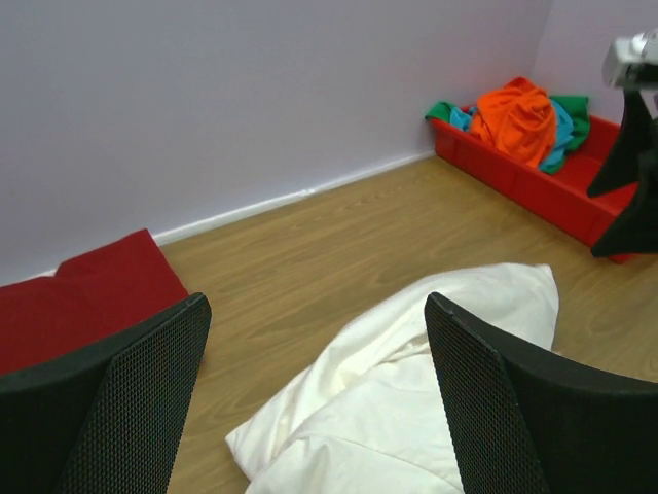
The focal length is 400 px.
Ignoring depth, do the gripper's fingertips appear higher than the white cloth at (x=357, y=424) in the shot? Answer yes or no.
yes
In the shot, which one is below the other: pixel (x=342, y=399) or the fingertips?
pixel (x=342, y=399)
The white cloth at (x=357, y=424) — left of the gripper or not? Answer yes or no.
no
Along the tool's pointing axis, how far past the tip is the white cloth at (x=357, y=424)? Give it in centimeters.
2.6
